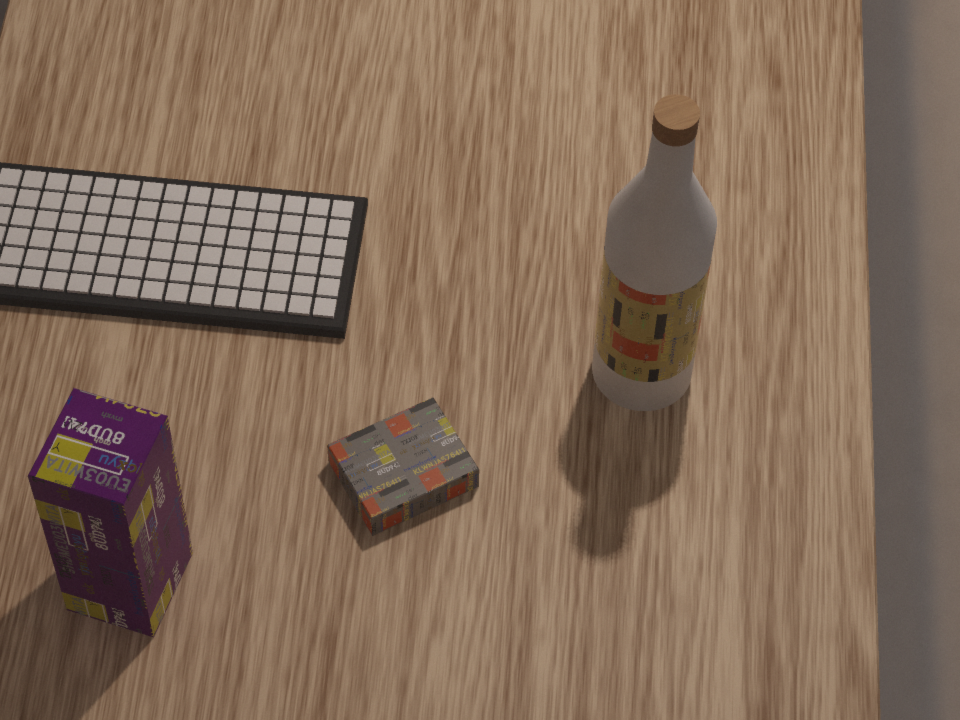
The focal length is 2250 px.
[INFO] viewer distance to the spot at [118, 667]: 5.1 ft
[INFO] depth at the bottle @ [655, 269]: 5.1 ft
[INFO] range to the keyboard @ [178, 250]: 5.7 ft
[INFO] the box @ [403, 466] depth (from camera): 5.4 ft
